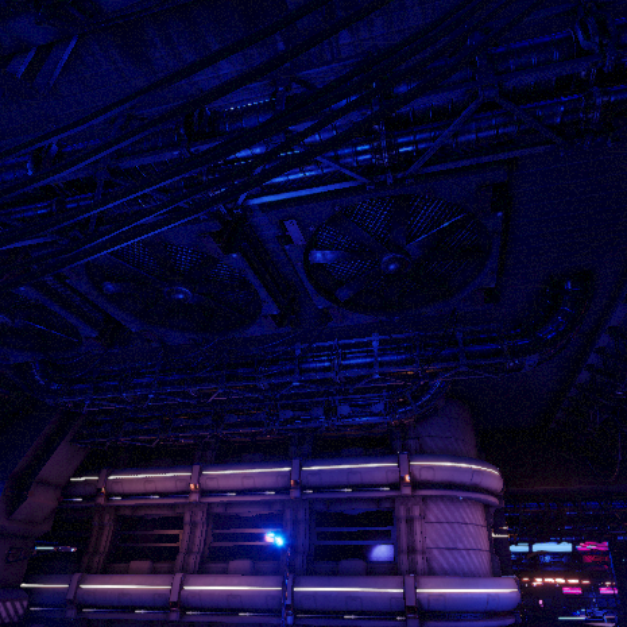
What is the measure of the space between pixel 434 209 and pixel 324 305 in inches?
161

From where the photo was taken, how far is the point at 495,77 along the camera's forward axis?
4893 mm

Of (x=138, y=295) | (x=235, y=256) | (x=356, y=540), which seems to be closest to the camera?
(x=235, y=256)

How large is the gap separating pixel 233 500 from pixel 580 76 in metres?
19.5

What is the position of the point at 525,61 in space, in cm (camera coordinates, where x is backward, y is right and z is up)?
(-520, 254, 297)

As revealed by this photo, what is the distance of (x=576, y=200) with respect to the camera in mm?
10082

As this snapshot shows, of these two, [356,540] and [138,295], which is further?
[356,540]

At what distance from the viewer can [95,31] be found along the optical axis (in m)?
8.03

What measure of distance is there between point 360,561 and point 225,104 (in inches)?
655

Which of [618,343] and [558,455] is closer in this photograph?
[618,343]

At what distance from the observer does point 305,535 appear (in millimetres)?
18035

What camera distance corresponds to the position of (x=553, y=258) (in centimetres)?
1182

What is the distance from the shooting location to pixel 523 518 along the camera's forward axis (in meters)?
26.2

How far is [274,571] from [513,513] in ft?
54.9

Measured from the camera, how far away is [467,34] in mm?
2221

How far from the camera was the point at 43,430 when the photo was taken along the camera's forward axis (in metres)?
19.9

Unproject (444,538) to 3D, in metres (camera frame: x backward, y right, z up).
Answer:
(-16.55, 5.41, -9.28)

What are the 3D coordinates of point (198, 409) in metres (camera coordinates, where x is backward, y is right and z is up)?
(-19.17, -4.94, -4.29)

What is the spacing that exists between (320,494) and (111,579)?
995cm

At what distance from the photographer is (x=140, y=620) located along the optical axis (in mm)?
18497

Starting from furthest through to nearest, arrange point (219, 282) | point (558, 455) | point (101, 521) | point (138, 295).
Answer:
1. point (558, 455)
2. point (101, 521)
3. point (138, 295)
4. point (219, 282)

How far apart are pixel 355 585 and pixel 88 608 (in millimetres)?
12170

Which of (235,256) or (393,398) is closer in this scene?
(235,256)
